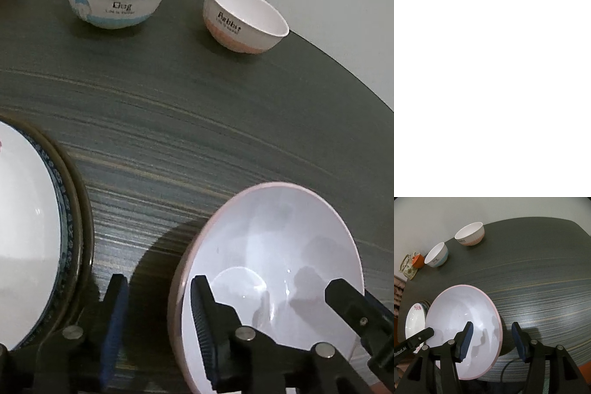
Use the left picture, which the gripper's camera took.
From where the picture was taken, the big pink bowl at column 275, row 258 is about 19.6 cm away.
In this image, the depth of the dark table at column 206, row 119 is roughly 26.7 cm.
The camera is separated from the point at column 85, row 333 by 7.4 cm.
The point at column 6, row 12 is at a depth of 21.9 cm.
The point at column 147, row 299 appears at a camera distance of 19.0 cm.
Seen from the camera, of the point at column 173, row 388 and the point at column 96, row 38 the further one is the point at column 96, row 38.
The z-distance from the camera to the point at column 218, row 21 is 27.1 cm.
From where the picture was taken, the point at column 107, row 24 is about 23.5 cm away.
